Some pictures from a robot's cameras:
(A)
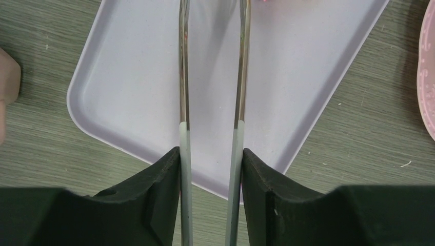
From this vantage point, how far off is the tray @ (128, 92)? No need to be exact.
21 centimeters

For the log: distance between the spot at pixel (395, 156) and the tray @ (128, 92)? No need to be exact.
28 centimeters

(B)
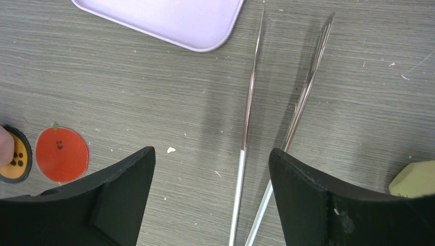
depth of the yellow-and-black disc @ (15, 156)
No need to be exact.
32 centimeters

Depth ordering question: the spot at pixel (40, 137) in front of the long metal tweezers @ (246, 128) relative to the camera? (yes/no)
no

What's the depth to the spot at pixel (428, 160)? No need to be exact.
22 centimeters

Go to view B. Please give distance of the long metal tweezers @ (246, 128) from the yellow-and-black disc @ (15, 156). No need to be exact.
34 centimeters

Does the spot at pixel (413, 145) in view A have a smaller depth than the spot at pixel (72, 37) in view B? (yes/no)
yes

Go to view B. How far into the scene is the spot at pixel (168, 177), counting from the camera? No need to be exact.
28 centimeters

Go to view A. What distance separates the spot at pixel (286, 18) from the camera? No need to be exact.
20 centimeters

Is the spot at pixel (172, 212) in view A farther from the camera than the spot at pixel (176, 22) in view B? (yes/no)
no

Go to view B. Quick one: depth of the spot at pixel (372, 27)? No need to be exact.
22 centimeters

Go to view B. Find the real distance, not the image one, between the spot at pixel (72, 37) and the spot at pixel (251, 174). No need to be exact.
29 centimeters

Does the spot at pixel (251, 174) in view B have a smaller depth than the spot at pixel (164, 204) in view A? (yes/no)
no

